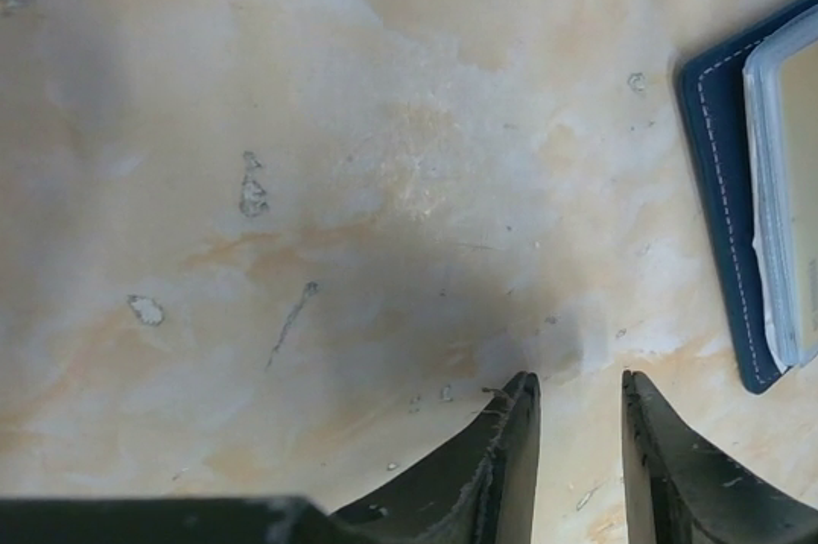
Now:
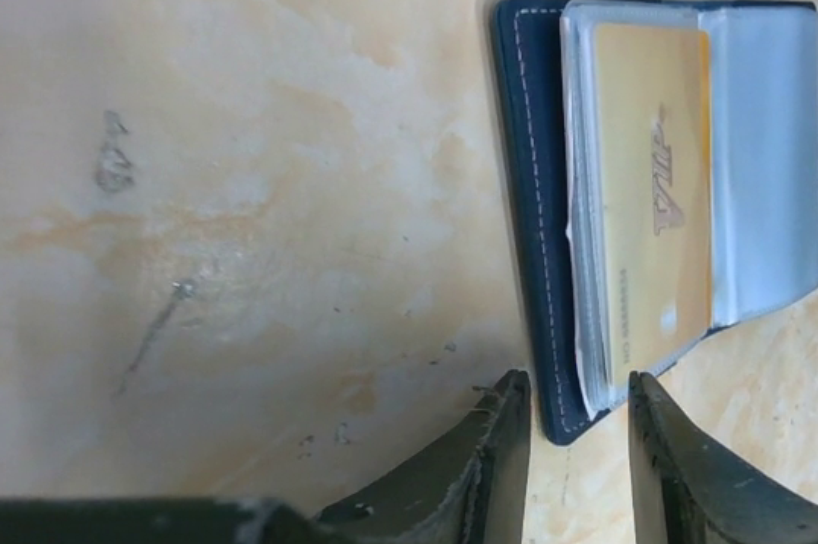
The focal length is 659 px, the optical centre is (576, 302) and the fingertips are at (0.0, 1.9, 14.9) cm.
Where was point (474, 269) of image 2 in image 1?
[579, 248]
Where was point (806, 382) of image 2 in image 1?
out of view
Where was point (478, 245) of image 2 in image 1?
[584, 226]
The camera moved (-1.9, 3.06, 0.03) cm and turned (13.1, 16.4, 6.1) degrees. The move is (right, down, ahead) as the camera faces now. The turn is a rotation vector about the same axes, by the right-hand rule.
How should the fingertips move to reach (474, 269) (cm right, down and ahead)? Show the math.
Match in image 1: (579, 248)
Lens distortion: small
With the camera's turn undone = (579, 248) rotated by (-13.1, -16.4, -6.1) degrees = (386, 412)
Parallax in y = 412 − 269 = 143 px
Pixels from centre = 412 − 302 = 110 px
Depth = (focal length × move down − pixels from centre × move ahead) ÷ parallax = (659 × 3.06 − 110 × 0.03) ÷ 143 = (2016.54 − 3.3) ÷ 143 = 2013.24 ÷ 143 = 14.1 cm
Right of the camera = (x − centre x) × depth ÷ focal length = (474 − 576) × 14.1 ÷ 659 = -2.2 cm
Down from the camera = (y − centre y) × depth ÷ focal length = (269 − 302) × 14.1 ÷ 659 = -0.7 cm
Offset = (right, down, depth) − fingertips = (-2.2, -0.7, 14.1) − (0.0, 1.9, 14.9) = (-2.2, -2.6, -0.8) cm
If I closed now, would that point be between the fingertips? no
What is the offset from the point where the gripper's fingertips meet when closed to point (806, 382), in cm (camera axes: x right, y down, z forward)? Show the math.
Match in image 1: out of view, so can't triangulate
Depth by eye ≈ 30.9 cm
Right of the camera = (x − centre x) × depth ÷ focal length = (806 − 576) × 30.9 ÷ 659 = 10.8 cm
Down from the camera = (y − centre y) × depth ÷ focal length = (382 − 302) × 30.9 ÷ 659 = 3.8 cm
Offset = (right, down, depth) − fingertips = (10.8, 3.8, 30.9) − (0.0, 1.9, 14.9) = (10.8, 1.9, 16.0) cm
If I closed now, would that point be between the fingertips? no
